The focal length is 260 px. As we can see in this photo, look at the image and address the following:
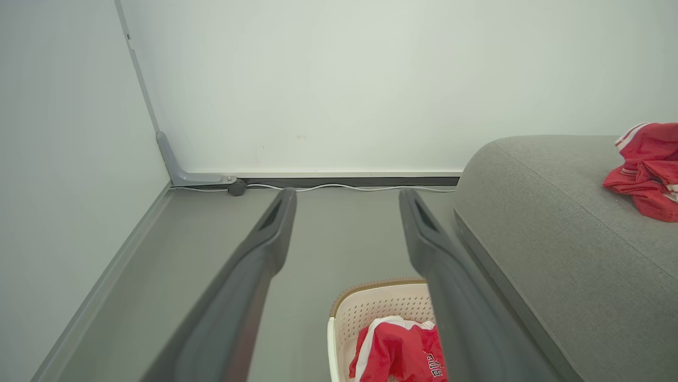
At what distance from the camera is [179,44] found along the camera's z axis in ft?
2.09

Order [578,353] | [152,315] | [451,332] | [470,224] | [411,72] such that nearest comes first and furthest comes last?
[451,332] < [578,353] < [152,315] < [470,224] < [411,72]

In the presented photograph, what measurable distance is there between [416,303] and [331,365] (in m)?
0.23

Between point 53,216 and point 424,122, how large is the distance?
3.032ft

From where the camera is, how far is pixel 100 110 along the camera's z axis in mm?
519

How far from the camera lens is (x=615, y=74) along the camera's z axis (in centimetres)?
81.7

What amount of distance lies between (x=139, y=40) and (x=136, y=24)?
0.113ft

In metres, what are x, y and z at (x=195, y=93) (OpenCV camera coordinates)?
(-0.401, -0.250, 0.711)

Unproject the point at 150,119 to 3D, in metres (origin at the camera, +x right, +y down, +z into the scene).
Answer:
(-0.520, -0.176, 0.698)

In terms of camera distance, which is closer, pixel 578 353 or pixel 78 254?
pixel 578 353

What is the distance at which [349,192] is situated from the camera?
0.93m

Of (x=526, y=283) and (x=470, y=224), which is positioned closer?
(x=526, y=283)

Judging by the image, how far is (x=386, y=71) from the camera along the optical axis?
2.441ft

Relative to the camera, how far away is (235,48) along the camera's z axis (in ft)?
2.17

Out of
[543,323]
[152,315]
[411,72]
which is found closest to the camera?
[543,323]

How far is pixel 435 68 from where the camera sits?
2.476 feet

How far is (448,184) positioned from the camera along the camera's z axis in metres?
1.00

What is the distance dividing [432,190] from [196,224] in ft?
2.66

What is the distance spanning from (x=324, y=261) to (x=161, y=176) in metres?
0.55

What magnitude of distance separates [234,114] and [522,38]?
34.29 inches

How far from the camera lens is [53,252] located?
413 millimetres

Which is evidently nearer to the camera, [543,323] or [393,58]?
[543,323]

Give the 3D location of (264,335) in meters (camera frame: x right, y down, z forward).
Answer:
(-0.153, 0.312, 0.522)
